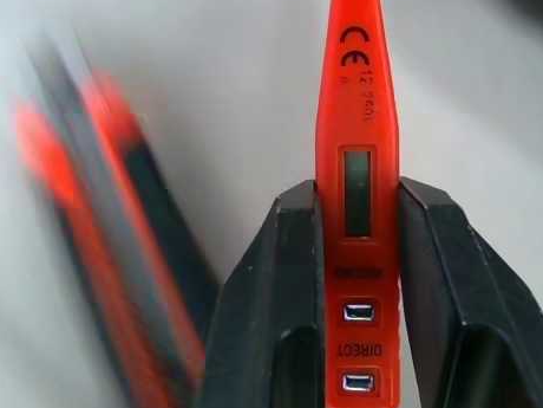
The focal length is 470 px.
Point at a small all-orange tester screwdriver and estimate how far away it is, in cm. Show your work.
Position in the image: (352, 99)
Edge pixels: (315, 158), (398, 158)
Span in the image = 398 - 315 = 83 px
Actual span ≈ 1.6 cm
Depth = focal length * actual span / span in the image = 470 * 1.6 / 83 = 9.1 cm
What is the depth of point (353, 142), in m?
0.09
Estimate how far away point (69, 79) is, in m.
0.13
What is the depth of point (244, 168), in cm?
13.0
